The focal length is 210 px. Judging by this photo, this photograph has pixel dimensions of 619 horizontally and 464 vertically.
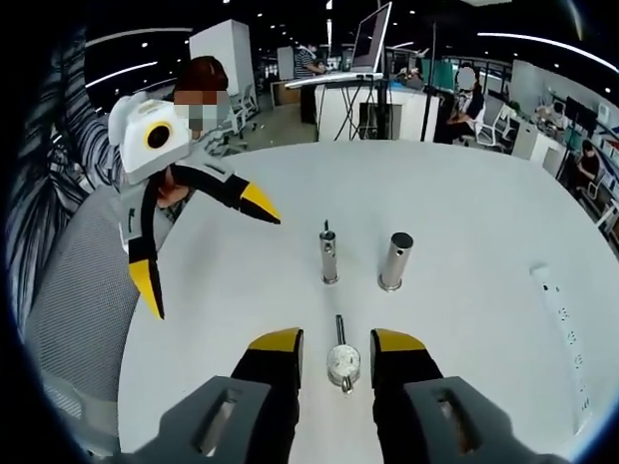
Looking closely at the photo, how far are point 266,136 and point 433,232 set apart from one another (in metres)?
3.265

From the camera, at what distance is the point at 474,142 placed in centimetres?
159.9

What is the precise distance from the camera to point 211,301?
212 mm

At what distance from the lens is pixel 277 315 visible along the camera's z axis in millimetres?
194

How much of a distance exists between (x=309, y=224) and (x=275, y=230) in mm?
48

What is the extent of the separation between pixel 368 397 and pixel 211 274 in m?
0.219

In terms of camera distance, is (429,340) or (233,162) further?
(233,162)

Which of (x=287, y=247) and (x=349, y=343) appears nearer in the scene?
(x=349, y=343)

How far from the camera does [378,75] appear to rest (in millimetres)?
414

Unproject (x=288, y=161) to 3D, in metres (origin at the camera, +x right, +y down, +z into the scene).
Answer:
(-0.048, -0.154, 0.439)

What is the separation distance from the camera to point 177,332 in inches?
7.20

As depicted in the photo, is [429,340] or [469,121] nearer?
[429,340]

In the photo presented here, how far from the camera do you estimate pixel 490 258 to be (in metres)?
0.199

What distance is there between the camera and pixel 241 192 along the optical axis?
0.531ft

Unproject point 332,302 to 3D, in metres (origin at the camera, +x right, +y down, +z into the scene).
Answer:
(0.022, 0.069, 0.198)

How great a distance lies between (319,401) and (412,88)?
8.519ft

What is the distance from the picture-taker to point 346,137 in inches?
75.53
